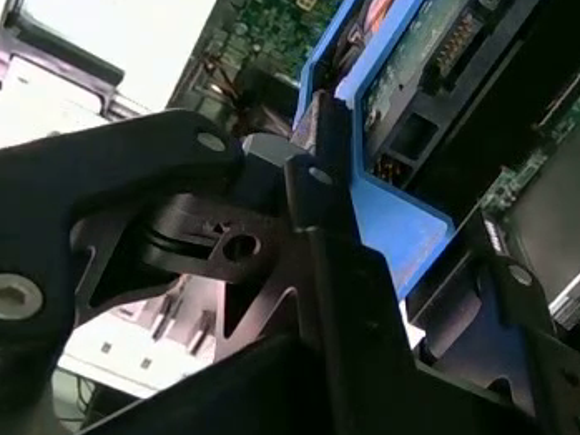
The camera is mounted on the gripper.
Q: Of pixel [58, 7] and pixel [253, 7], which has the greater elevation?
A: pixel [58, 7]
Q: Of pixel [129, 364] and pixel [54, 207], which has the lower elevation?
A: pixel [129, 364]
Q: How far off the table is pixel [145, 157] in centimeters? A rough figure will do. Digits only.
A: 37
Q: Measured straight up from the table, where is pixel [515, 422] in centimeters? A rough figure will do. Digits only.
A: 39
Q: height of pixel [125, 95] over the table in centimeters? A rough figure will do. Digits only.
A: 16
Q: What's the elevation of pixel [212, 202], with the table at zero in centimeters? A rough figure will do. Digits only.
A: 37
